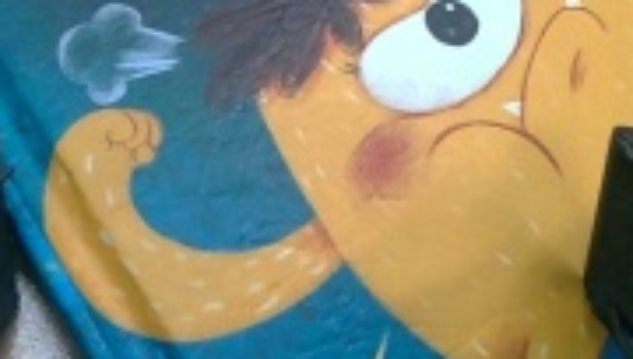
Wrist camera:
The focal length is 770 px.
Tell me the distance between the camera and the cover @ (490, 114). Report lengths in millimetres. Answer in JSON.
Answer:
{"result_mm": 112}
The spot at pixel (596, 174) is how far from the camera? Report lengths in millimetres. Answer in JSON.
Answer:
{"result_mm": 111}
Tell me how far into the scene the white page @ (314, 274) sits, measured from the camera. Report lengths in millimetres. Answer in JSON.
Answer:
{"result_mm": null}
How far back from the lens is the spot at pixel (233, 96)? Report lengths in millimetres. Answer in JSON.
Answer:
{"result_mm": 103}
